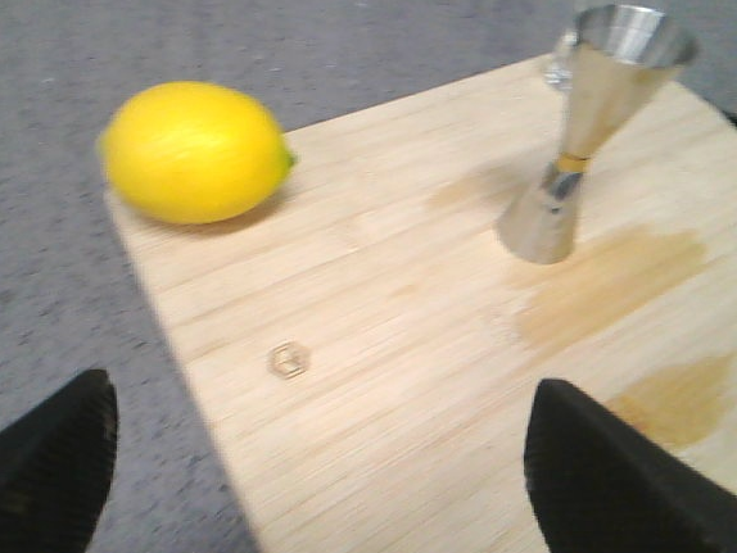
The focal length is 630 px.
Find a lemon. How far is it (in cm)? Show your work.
Pixel: (193, 152)
Edge pixels: (114, 186), (272, 116)
Size in the image = √((272 − 114)² + (186 − 116)²) = 173 px
Physical size ≈ 8.0 cm
Depth = focal length × physical size / size in the image = 630 × 8.0 / 173 = 29.1 cm
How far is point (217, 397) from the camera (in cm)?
25.8
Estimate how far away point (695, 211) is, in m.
0.355
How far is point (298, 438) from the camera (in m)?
0.249
